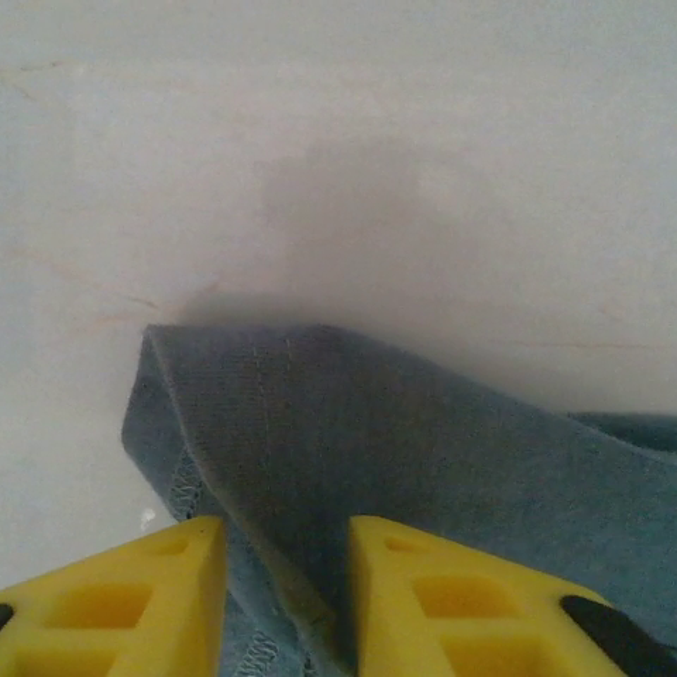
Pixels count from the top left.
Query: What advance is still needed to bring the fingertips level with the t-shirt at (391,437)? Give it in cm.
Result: The along-axis distance from the fingertips to the t-shirt at (391,437) works out to 1.0 cm.
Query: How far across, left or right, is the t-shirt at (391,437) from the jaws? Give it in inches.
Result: The horizontal offset in the image from the tool tip to the t-shirt at (391,437) is 0.7 in right.
